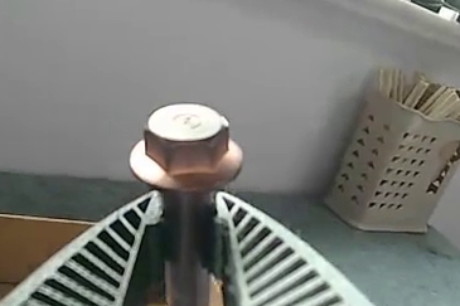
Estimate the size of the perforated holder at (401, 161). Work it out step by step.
Physical size ≈ 15.2 cm
Edges: (374, 229), (421, 115)
Size in the image = √((421 - 374)² + (229 - 115)²) = 123 px
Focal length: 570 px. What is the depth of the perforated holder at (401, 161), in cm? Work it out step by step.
Distance = focal length · physical size / size in the image = 570 · 15.2 / 123 = 70.4 cm
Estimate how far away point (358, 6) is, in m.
0.605
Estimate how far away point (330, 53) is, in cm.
64.0
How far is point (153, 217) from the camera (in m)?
0.122
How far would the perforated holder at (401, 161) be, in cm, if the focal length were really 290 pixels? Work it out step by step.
Distance = focal length · physical size / size in the image = 290 · 15.2 / 123 = 35.8 cm
